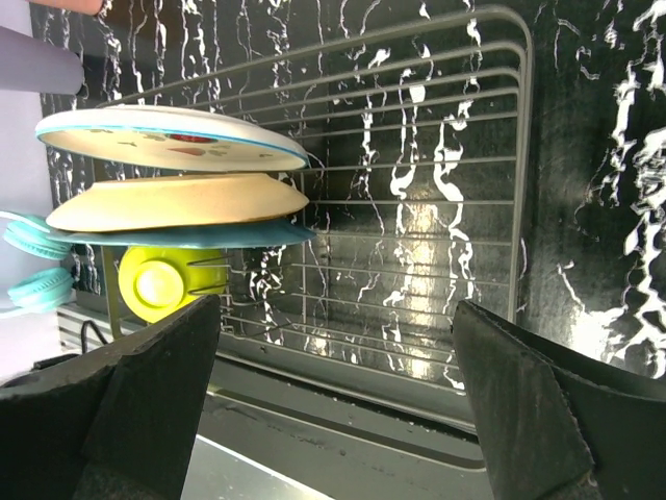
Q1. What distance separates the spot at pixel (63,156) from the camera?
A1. ~665 mm

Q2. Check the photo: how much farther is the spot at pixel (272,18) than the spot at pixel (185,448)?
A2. ~284 mm

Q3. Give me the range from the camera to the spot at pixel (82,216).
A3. ~263 mm

